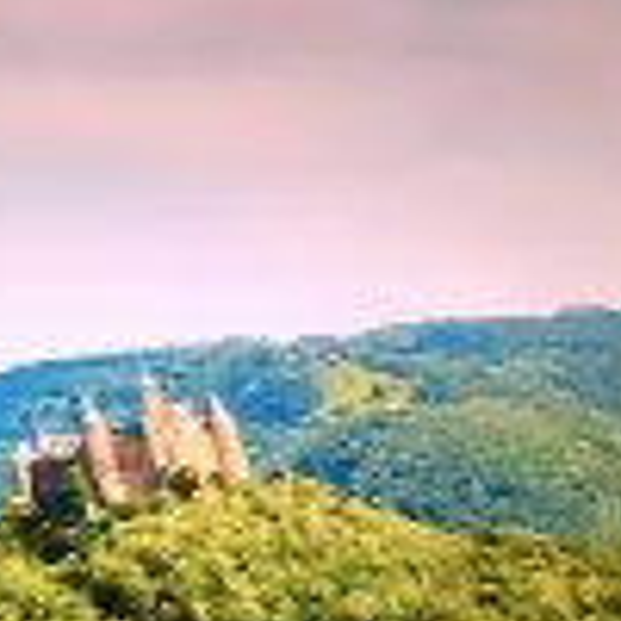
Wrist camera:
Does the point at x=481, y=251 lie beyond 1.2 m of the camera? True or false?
False.

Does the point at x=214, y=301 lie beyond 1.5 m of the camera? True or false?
False.

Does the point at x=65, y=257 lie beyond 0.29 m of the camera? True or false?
True.

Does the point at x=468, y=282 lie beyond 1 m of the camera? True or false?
False.

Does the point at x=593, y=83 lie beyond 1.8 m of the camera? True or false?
False.

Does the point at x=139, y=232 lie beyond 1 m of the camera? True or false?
False.

